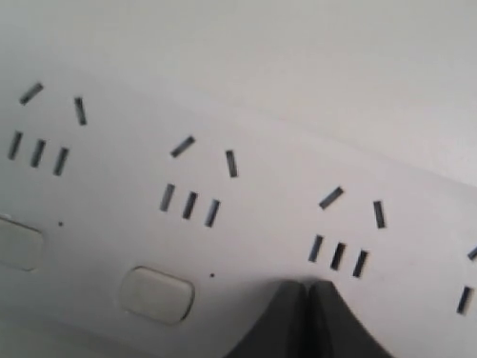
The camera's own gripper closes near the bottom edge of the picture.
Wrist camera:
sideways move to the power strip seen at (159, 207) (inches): 1.5 left
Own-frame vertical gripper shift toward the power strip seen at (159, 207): up
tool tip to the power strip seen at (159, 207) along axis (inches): 0.7
